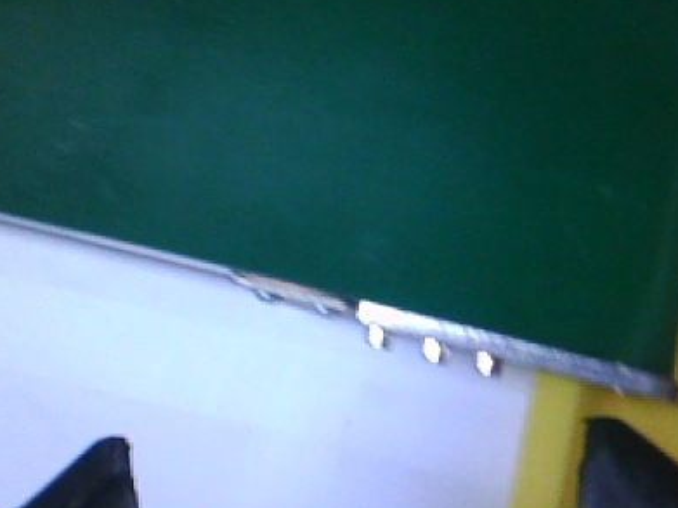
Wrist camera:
Prompt: I'd like the distance from the camera to the spot at (231, 130).
1. 5.0 inches
2. 8.7 inches
Response: 2.

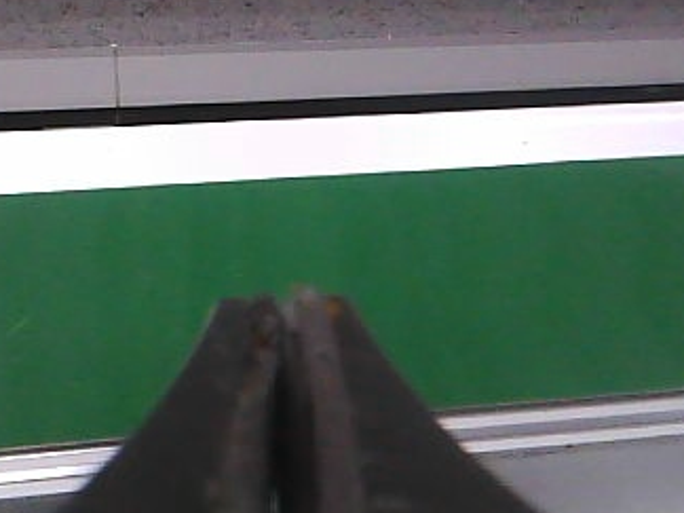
Prompt: I'd like the distance from the camera to the spot at (647, 355).
1. 8.6 inches
2. 16.1 inches
Response: 2.

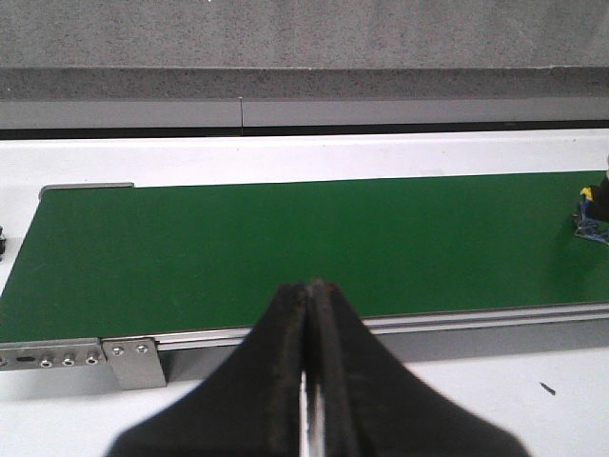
Prompt: I'd like the distance from the camera to the spot at (588, 135).
1. 221.9 inches
2. 51.8 inches
3. 107.3 inches
4. 25.1 inches
Response: 4.

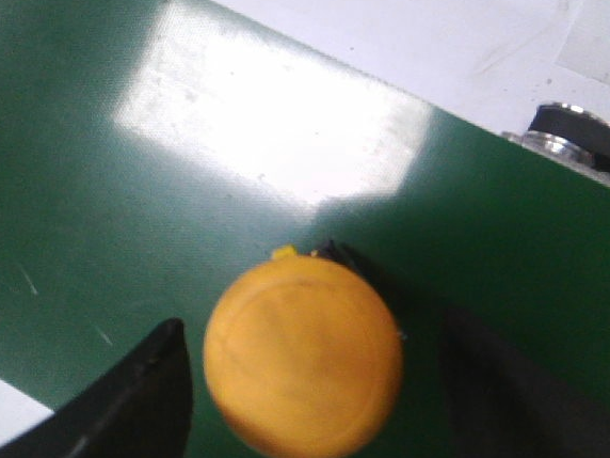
Prompt: I'd like the distance from the camera to the spot at (396, 177).
1. 6.6 inches
2. 14.3 inches
Response: 1.

